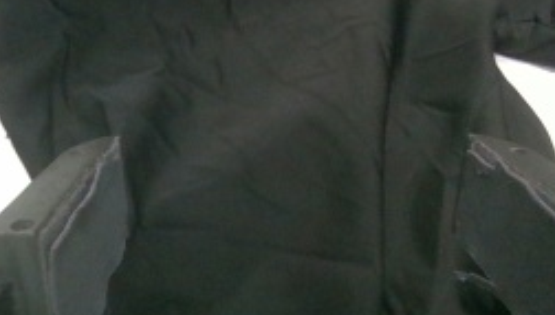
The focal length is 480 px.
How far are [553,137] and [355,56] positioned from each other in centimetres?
10.3

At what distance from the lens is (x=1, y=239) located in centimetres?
6.1

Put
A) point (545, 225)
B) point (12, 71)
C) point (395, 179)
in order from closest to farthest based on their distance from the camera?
1. point (545, 225)
2. point (12, 71)
3. point (395, 179)

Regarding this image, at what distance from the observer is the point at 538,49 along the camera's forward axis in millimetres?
240

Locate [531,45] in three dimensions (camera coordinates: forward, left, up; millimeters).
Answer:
(239, -124, 55)

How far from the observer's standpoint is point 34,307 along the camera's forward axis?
63 mm

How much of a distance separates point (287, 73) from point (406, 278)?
81mm

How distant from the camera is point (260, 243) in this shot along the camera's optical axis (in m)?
0.122

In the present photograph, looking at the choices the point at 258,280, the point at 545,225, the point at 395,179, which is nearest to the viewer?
the point at 545,225

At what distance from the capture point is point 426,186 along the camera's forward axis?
0.167m

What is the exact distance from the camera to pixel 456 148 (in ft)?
0.570

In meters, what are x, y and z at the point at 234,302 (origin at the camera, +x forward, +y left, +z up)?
(0.110, 0.010, -0.033)

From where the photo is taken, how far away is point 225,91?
0.167 metres

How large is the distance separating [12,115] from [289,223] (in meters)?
0.089

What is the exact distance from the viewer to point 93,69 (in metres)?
0.152

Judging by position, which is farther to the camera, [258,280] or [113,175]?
[258,280]

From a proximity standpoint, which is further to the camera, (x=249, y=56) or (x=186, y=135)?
(x=249, y=56)

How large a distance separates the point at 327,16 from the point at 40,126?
0.391 feet

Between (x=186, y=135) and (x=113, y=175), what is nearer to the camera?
(x=113, y=175)

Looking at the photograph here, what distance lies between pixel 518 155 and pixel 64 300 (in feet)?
0.262

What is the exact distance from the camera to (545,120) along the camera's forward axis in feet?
0.728

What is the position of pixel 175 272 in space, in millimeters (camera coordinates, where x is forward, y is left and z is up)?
(110, 24, -26)

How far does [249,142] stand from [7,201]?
2.86 inches
